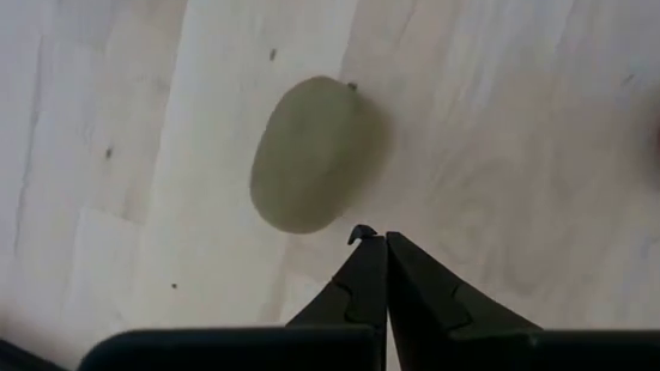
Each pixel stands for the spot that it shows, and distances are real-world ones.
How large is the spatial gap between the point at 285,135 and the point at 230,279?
0.103 meters

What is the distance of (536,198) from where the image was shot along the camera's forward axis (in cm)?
17.2

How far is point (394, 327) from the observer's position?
0.091 meters

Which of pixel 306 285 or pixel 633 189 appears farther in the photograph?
pixel 306 285

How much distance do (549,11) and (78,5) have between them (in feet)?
0.815

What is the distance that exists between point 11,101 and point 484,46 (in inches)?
10.91

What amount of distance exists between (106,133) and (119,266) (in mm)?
80

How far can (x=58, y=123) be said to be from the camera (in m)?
0.237

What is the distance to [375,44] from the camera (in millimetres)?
183

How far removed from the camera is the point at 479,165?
0.177m

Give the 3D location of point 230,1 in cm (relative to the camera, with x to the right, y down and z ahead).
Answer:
(-5.1, -9.5, 19.9)

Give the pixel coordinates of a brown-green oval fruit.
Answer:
(307, 152)

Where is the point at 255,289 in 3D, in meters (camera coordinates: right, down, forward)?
(-0.041, 0.057, 0.215)

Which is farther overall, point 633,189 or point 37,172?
point 37,172

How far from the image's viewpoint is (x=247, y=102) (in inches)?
8.01

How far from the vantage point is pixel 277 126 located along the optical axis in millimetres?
158

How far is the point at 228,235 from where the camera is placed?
21.6 centimetres

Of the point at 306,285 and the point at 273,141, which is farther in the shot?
the point at 306,285
